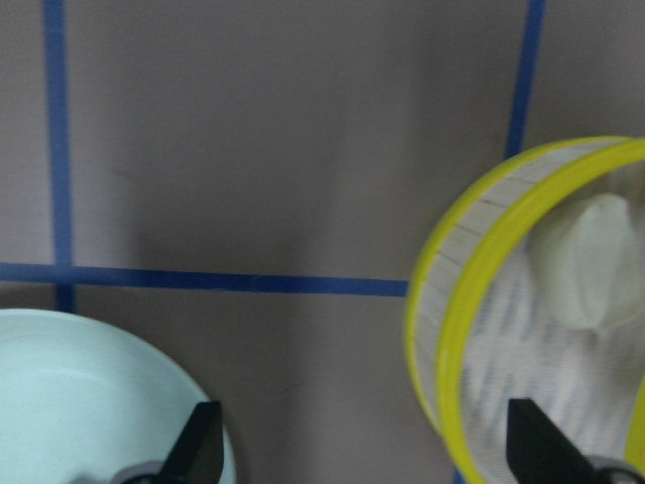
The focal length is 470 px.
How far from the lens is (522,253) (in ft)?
0.810

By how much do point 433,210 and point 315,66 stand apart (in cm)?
10.1

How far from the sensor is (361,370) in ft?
0.923

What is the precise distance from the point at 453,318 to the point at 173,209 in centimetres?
15.1

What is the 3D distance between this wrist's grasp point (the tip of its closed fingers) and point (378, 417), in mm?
141

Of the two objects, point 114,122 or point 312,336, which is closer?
point 114,122

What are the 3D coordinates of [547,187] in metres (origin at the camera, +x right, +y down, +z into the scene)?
(0.098, -0.024, 0.207)

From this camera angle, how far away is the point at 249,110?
24.0cm

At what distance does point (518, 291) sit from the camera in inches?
9.86

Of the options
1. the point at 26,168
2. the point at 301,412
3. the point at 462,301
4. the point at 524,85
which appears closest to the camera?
the point at 462,301

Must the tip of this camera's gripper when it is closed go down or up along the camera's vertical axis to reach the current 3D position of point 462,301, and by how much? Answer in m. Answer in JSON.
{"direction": "up", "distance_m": 0.031}

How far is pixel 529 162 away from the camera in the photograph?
0.245 meters

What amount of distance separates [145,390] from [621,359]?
27.0 centimetres

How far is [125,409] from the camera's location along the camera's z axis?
26.4 centimetres

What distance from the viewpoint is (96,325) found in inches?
8.94

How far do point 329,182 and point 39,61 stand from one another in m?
0.152

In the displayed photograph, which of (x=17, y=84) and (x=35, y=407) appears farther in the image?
(x=35, y=407)

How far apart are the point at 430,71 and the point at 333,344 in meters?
0.162

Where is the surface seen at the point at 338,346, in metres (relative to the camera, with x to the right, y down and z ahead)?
(0.007, 0.062, 0.276)

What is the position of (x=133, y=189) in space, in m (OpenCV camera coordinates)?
(-0.100, -0.027, 0.241)

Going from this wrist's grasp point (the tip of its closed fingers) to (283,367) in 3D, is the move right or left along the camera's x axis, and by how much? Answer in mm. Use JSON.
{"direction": "left", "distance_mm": 37}

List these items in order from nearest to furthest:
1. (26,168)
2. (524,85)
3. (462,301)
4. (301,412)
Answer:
(462,301), (26,168), (524,85), (301,412)

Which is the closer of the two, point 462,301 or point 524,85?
point 462,301

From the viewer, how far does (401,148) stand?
254 millimetres

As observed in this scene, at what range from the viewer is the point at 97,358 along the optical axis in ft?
0.829

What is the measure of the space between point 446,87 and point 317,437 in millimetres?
219

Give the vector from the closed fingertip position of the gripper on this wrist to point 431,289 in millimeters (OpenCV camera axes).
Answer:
(44, -33, 87)
